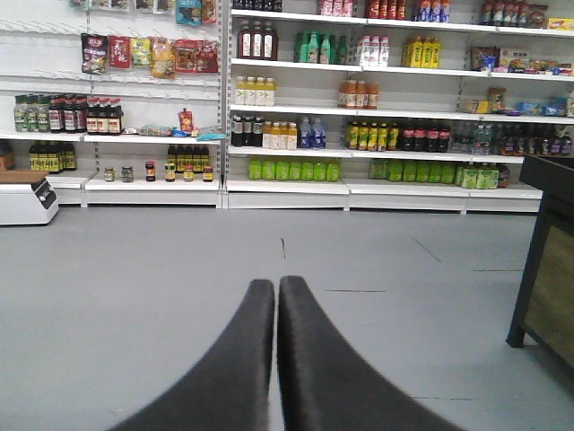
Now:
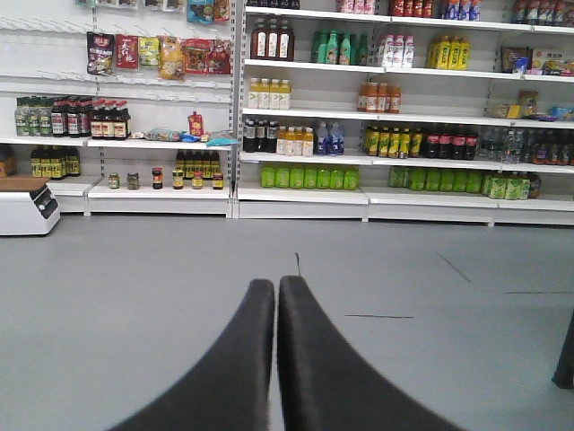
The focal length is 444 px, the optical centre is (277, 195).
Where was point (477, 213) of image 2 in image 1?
[450, 201]
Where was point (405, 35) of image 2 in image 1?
[381, 36]
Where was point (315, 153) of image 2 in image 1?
[299, 146]
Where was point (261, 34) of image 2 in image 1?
[246, 35]
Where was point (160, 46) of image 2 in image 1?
[152, 46]
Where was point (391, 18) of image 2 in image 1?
[367, 20]
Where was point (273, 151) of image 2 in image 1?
[260, 145]
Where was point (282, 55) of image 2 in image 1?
[266, 54]
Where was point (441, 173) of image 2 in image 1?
[417, 165]
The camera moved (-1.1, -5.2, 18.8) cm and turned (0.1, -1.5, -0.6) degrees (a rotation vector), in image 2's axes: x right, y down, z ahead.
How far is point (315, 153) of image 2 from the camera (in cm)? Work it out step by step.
Same point in image 1: (299, 146)
Lens distortion: small
Without the rotation = (299, 146) rotated by (-0.1, 1.5, 0.6) degrees = (311, 147)
Shift in y = 147 - 153 = -6 px, too small to triangulate
Depth by eye ≈ 295.6 cm
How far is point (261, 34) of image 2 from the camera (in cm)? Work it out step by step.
Same point in image 1: (246, 35)
Lens distortion: small
Without the rotation = (246, 35) rotated by (-0.1, 1.5, 0.6) degrees = (259, 36)
Shift in x = 259 - 261 = -2 px, too small to triangulate
Depth by eye ≈ 266.0 cm
